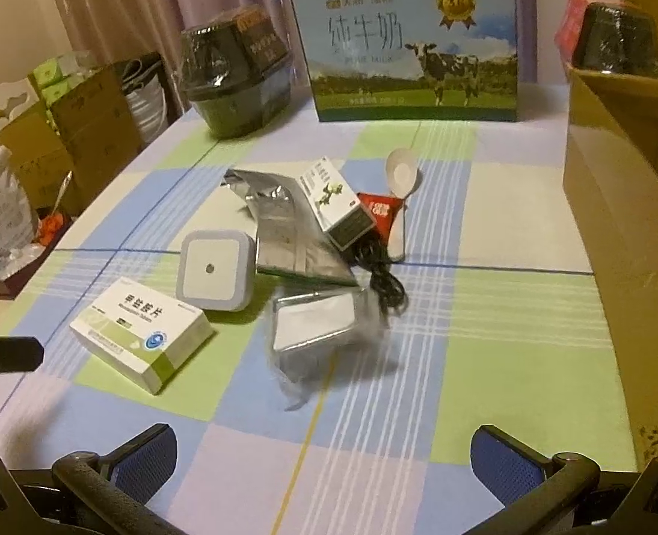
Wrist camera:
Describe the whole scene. A table with a blue, green and white checked cloth holds a cluster of small items, including a medicine box, a square white device, a silver foil pouch, a spoon and a black cable. A large milk carton box and a dark plastic container stand at the back, with a cardboard box on the right. More boxes and clutter are visible off to the left, and two black gripper fingers show at the bottom.
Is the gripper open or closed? The gripper is open, with its two fingers set wide apart.
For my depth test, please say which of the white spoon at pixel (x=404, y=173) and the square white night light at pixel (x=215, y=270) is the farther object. The white spoon.
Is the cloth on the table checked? Yes, it's checked.
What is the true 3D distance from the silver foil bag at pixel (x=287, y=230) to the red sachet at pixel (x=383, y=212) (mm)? Around 94 millimeters.
